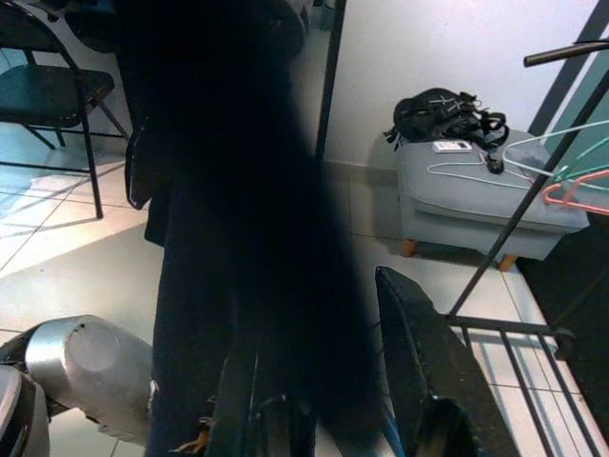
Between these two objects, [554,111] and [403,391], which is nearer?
[403,391]

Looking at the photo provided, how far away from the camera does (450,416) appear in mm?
65

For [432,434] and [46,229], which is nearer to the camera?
[432,434]

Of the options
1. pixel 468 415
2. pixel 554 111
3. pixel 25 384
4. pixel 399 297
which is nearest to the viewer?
pixel 468 415

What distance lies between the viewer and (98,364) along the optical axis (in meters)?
0.36

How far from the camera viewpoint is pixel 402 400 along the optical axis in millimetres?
74

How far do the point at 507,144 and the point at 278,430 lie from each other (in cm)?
130.6

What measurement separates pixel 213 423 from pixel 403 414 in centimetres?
3.5

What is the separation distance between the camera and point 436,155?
112.5 centimetres

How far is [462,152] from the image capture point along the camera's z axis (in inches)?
44.75

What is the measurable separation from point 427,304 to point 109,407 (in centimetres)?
38.8

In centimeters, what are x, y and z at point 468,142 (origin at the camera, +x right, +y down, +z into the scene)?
(49.4, -25.3, 117.2)

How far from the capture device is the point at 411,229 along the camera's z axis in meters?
1.10

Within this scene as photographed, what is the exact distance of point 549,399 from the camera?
3.149 feet

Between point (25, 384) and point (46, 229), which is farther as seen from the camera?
point (46, 229)

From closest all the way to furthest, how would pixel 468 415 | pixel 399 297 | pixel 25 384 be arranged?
1. pixel 468 415
2. pixel 399 297
3. pixel 25 384

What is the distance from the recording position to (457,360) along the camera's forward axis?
0.07m

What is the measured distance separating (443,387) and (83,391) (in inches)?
14.81

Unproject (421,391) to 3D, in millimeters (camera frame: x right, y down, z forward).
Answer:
(21, 29, 69)

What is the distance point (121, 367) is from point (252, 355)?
355 millimetres

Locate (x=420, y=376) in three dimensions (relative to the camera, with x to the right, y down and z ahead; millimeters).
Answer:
(21, 27, 70)

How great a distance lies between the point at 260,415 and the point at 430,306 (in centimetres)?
4.4

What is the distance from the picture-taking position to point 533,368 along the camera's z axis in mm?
1011
